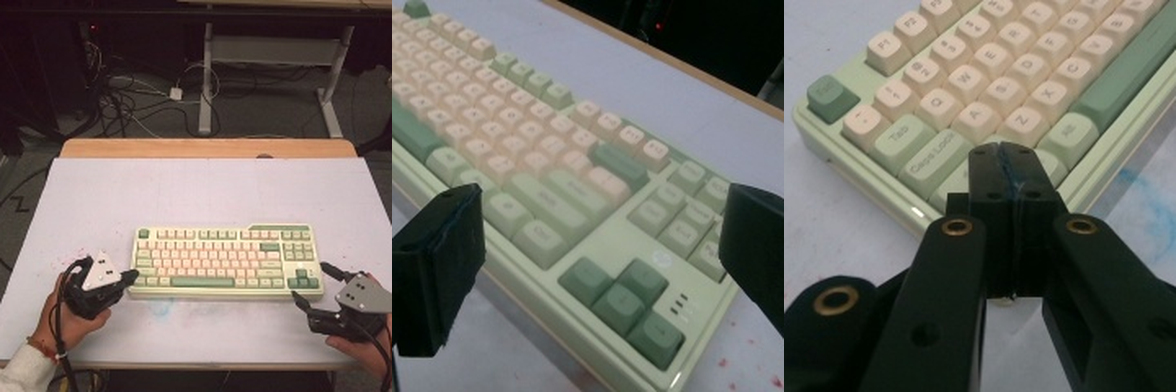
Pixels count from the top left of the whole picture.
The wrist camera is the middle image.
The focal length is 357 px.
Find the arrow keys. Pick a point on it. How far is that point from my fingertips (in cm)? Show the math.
Where the fingertips would meet: at (602, 216), depth ≈ 11.2 cm
Arrow keys: at (625, 307), depth ≈ 14.9 cm
Ahead = object depth - fingertip depth = 14.9 - 11.2 = 3.7 cm
Right of the fingertips ≈ 1.2 cm
Down from the fingertips ≈ 4.0 cm
Distance = sqrt(ahead^2 + right^2 + down^2) = sqrt(3.7^2 + 1.2^2 + 4.0^2) = 5.6 cm
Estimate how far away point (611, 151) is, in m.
0.22
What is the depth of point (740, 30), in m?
1.52
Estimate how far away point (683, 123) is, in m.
0.35
